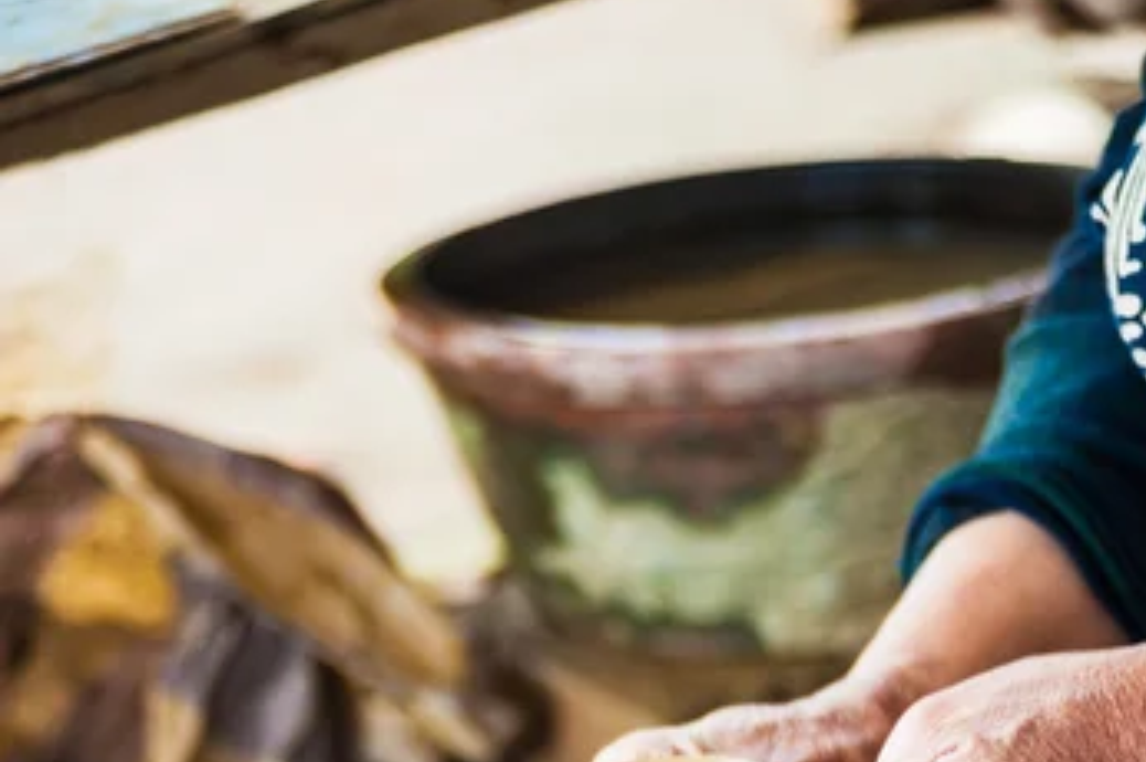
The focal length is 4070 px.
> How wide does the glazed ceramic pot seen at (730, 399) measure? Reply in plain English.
I'd say 0.29 m.
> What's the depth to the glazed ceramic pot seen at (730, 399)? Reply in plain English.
The camera is 1.74 m from the glazed ceramic pot seen at (730, 399).
